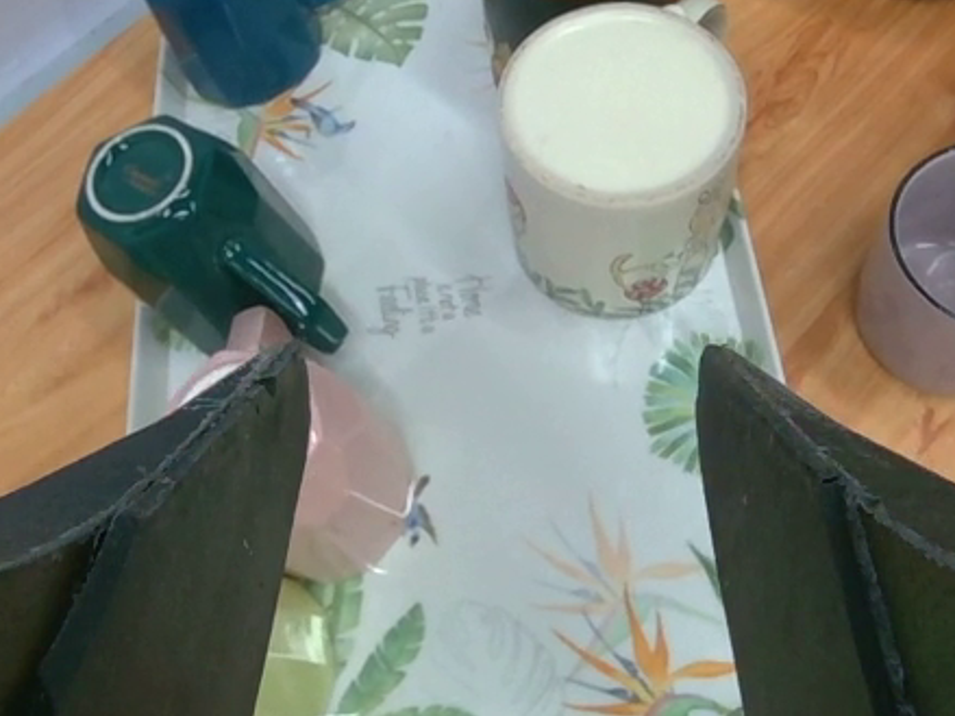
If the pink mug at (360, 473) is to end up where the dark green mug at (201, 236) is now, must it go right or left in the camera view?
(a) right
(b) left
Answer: (b)
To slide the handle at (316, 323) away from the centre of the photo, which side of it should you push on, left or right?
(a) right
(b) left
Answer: (a)
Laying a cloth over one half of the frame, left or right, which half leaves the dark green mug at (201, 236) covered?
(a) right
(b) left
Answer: (b)
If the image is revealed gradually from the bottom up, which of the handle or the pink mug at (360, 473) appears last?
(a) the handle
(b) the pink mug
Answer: (a)
